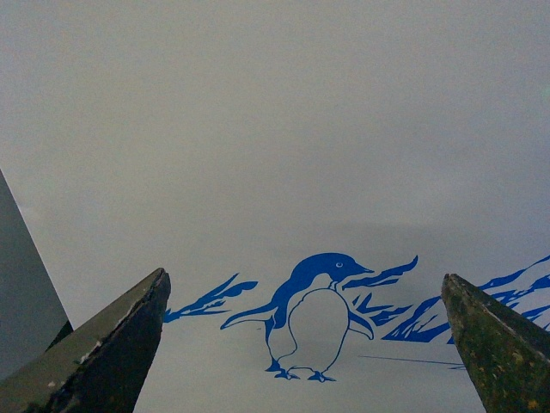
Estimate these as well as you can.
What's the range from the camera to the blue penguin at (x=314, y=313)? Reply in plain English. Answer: Its depth is about 23.2 centimeters.
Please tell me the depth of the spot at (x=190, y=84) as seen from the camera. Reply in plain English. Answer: Somewhere near 17.4 centimeters.
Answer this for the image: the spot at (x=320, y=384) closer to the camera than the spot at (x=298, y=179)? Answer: no
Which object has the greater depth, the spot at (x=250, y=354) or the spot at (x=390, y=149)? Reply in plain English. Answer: The spot at (x=250, y=354) is further away.
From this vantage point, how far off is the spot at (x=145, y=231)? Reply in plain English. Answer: It's roughly 21.3 centimeters from the lens.
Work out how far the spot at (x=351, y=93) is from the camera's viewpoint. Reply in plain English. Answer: I'd estimate 16.8 centimeters.
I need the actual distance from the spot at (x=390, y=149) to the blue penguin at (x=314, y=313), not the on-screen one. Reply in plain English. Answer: Estimated: 11.9 centimeters.
